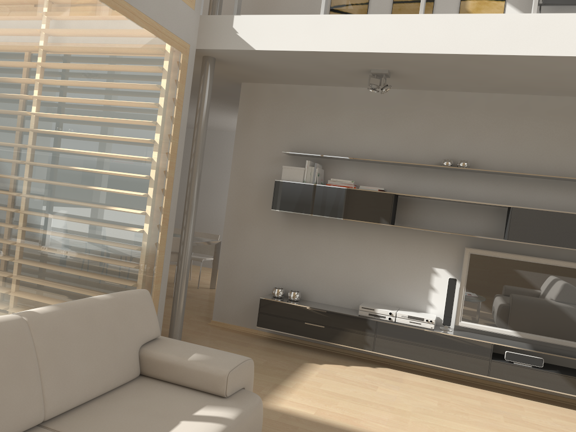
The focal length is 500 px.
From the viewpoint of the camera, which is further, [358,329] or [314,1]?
[314,1]

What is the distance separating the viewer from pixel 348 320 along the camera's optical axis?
4.76 metres

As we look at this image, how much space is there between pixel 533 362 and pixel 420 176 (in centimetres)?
192

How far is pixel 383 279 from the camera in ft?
16.2

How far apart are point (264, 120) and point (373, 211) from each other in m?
1.61

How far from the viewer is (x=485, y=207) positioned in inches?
184

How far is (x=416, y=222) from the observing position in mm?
4864

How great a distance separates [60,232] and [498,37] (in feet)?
11.0

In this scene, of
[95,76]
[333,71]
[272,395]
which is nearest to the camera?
[95,76]

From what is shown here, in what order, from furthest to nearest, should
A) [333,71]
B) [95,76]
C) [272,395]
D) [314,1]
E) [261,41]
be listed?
[314,1]
[333,71]
[261,41]
[272,395]
[95,76]

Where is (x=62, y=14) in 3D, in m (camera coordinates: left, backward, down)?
(1.36, -3.01, -1.22)

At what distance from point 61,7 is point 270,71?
2.25 metres

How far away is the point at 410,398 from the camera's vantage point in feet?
13.2

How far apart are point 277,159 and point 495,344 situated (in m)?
2.81

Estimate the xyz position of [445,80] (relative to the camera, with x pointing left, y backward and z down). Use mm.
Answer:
(-1403, -4451, -1207)

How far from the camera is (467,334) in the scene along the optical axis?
14.9ft

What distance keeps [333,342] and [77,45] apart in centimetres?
333

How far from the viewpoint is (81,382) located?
2.19 meters

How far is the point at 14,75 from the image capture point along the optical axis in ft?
9.03

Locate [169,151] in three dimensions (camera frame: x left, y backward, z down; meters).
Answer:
(1.02, -4.26, -0.55)

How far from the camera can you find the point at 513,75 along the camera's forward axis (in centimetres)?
405

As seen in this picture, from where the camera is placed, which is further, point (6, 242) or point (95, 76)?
point (95, 76)
